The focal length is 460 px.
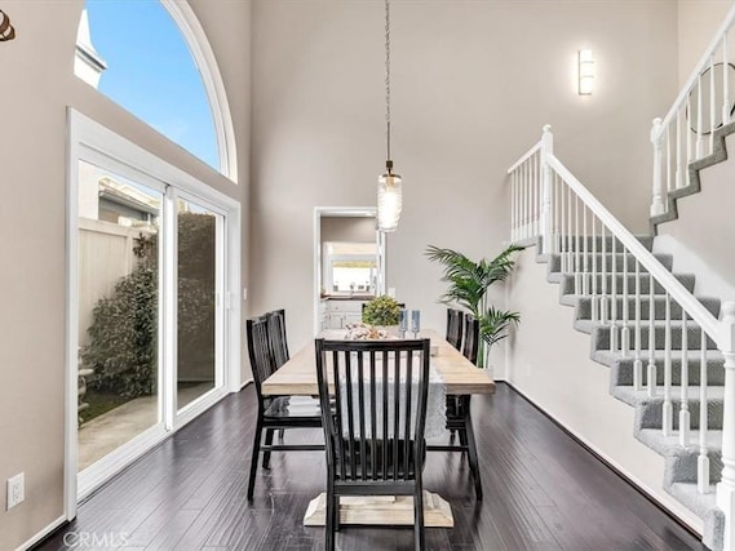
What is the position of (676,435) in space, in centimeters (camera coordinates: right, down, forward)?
(166, 86, 244)

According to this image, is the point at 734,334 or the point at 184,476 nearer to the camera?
the point at 734,334

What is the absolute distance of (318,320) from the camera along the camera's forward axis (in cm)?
564

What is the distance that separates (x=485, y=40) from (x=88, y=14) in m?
4.26

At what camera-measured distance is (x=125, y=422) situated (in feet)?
10.8

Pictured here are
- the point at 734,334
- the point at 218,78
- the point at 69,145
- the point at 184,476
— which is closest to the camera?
the point at 734,334

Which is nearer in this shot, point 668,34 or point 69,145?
point 69,145

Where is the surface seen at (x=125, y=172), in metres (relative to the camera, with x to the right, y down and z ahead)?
(-1.61, -0.69, 3.18)

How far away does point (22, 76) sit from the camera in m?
2.12

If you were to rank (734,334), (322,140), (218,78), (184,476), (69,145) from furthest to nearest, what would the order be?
(322,140) → (218,78) → (184,476) → (69,145) → (734,334)

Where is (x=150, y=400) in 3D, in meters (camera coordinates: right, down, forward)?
(-1.64, 0.95, 3.59)

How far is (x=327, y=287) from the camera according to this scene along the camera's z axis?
8981 mm

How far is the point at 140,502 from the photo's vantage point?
2604 mm

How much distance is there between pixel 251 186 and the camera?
5.65 m

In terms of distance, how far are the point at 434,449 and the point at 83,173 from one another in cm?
261

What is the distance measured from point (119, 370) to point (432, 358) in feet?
7.00

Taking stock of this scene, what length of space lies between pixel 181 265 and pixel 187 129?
125 centimetres

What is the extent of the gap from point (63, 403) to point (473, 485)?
2.27m

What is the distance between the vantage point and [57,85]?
2337 mm

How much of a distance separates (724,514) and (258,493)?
2.30m

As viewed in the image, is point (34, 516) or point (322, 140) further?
point (322, 140)

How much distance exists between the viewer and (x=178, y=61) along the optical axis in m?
4.11

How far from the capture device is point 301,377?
2252 millimetres
